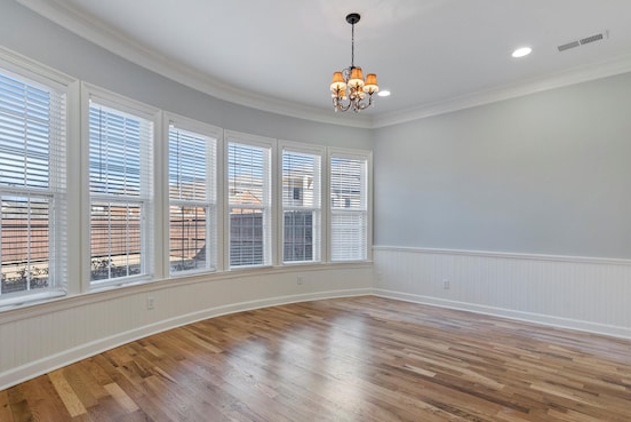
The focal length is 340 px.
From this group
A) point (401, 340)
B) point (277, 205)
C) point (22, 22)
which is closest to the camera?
point (22, 22)

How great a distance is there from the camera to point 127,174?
354 centimetres

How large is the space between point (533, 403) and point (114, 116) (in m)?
4.38

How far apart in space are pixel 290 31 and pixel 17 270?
3.11m

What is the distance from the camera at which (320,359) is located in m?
3.20

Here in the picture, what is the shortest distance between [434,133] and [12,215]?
5182 millimetres

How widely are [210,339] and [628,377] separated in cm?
382

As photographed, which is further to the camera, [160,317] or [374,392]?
[160,317]

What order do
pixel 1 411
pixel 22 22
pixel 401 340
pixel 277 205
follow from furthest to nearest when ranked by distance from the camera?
pixel 277 205 > pixel 401 340 > pixel 22 22 > pixel 1 411

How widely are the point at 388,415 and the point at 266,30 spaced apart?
11.0ft

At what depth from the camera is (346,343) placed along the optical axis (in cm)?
363

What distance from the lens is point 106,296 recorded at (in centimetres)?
332

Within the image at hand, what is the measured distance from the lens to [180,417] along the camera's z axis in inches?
88.0

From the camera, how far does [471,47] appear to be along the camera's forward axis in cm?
365

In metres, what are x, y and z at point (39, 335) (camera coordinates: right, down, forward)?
(-2.28, 1.03, 2.76)

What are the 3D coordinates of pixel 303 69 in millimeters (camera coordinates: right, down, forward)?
(-147, -1672, 4105)

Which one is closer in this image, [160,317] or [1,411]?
[1,411]

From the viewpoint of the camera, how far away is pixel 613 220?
402 cm

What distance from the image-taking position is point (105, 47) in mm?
3297

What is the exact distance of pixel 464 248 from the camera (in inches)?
200

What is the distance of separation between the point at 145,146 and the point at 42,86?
1061mm

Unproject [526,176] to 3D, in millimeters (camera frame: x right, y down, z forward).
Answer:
(2728, -440, 4568)

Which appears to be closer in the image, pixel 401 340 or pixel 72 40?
pixel 72 40
